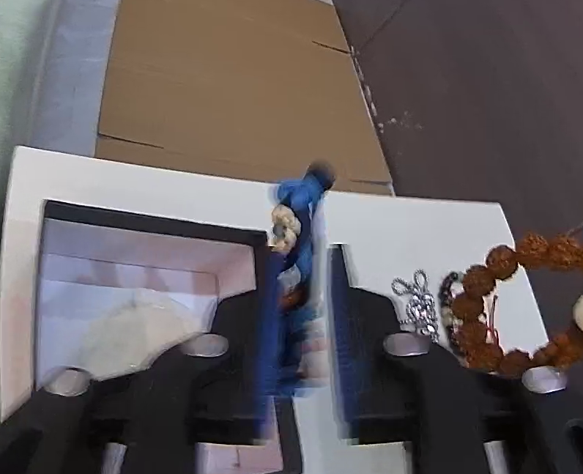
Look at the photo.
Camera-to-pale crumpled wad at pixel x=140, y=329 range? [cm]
20.8 cm
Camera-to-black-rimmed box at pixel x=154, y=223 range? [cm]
19.5 cm
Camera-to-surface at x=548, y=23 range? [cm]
72.0 cm
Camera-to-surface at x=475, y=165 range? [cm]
89.4 cm
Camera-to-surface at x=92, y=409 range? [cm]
7.0 cm
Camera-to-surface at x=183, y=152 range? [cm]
83.2 cm
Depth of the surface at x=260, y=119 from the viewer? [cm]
97.0 cm
